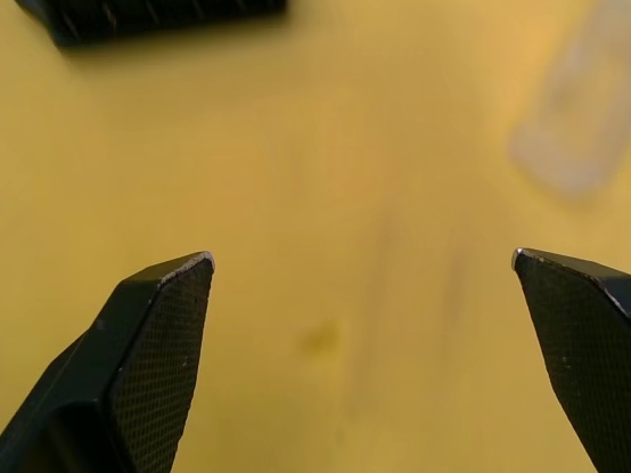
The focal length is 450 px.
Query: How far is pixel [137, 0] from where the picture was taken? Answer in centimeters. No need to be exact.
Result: 17
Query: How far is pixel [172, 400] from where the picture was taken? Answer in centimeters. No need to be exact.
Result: 8
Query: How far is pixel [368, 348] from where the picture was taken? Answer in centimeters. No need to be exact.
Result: 15
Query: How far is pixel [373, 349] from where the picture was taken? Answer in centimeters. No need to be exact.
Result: 15
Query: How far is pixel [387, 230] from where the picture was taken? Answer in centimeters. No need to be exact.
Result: 17
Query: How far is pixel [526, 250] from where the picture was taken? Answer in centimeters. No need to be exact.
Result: 10
